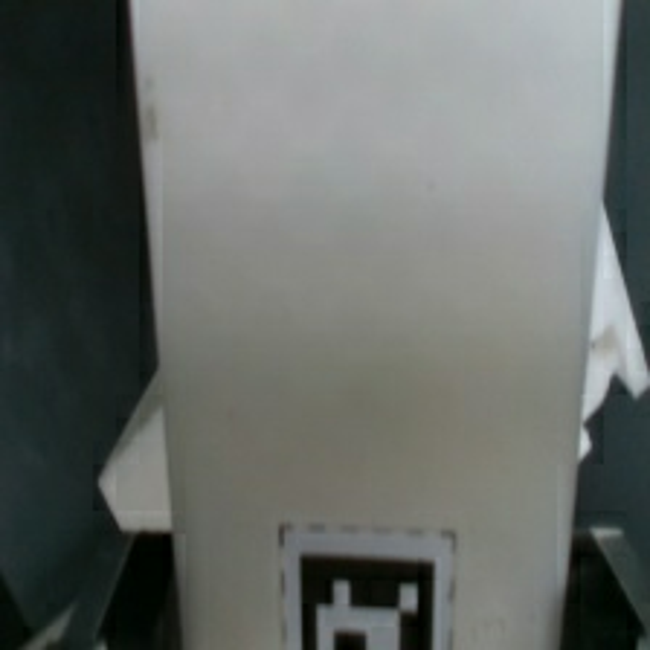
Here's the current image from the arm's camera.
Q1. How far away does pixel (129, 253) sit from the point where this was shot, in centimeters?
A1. 24.3cm

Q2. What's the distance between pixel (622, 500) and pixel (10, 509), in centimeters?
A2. 35.6cm

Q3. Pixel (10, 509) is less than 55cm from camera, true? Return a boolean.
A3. true

